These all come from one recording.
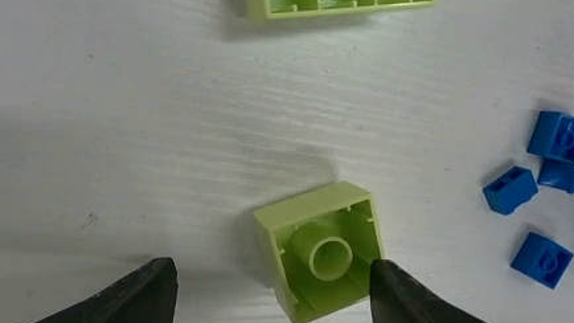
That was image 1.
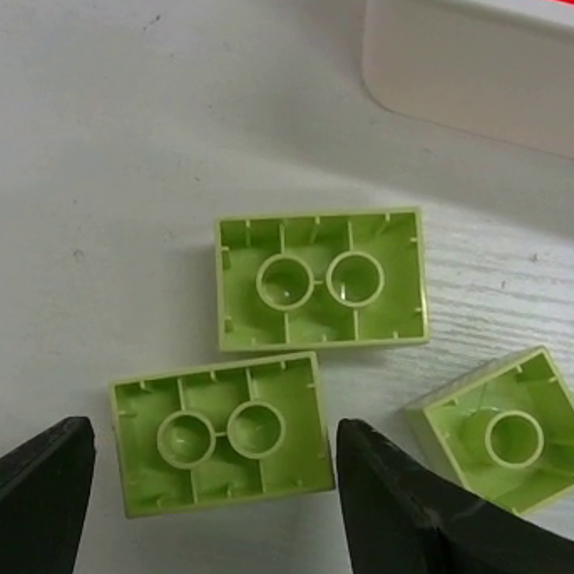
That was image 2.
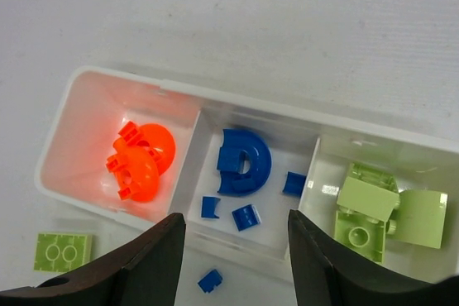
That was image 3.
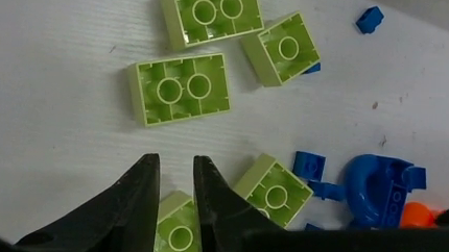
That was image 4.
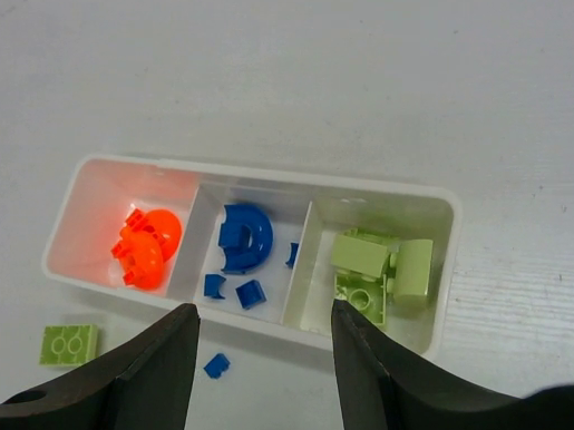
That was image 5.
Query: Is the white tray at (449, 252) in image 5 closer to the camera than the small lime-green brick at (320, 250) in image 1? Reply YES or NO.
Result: NO
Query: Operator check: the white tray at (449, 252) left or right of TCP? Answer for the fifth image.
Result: right
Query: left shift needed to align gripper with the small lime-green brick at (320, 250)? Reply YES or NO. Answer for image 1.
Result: NO
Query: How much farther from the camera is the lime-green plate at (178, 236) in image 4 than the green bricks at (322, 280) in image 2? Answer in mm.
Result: 57 millimeters
